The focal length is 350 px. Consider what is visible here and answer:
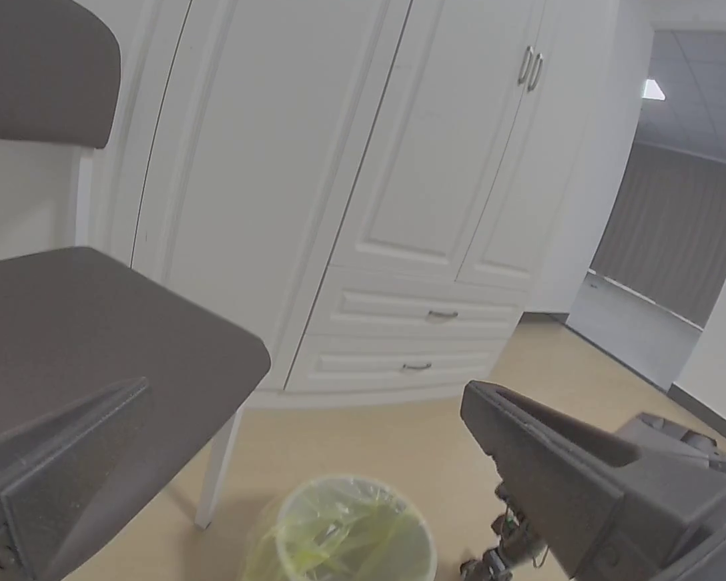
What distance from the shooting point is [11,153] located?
367 mm

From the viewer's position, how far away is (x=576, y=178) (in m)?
1.04

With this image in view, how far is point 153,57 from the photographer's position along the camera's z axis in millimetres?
409

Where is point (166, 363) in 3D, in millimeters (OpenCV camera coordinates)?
(-196, 82, 322)

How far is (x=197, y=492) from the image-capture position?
61.9 centimetres

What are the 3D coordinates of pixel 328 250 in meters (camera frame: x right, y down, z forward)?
(-0.073, -0.085, 0.741)

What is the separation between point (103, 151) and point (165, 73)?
0.571 feet

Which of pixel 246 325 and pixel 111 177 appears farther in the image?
pixel 246 325

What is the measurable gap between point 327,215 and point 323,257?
0.10m

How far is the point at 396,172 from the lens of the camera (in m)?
0.72

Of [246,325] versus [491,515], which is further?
[491,515]

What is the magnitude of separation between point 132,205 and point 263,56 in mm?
359

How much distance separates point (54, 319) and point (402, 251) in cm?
70.6

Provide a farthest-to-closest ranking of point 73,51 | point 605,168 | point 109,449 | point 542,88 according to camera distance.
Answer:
point 605,168
point 542,88
point 73,51
point 109,449

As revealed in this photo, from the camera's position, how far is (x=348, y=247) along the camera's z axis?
2.500 feet

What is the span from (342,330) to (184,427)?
0.61 metres

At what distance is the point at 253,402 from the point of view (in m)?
0.89

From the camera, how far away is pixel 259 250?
0.67m

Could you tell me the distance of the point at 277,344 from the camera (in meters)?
0.81

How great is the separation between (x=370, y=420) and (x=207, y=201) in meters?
0.78

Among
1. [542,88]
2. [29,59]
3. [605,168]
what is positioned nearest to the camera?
[29,59]

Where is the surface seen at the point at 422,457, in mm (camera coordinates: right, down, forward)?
(172, 470, 961)

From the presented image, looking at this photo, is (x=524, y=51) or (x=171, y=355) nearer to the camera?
(x=171, y=355)
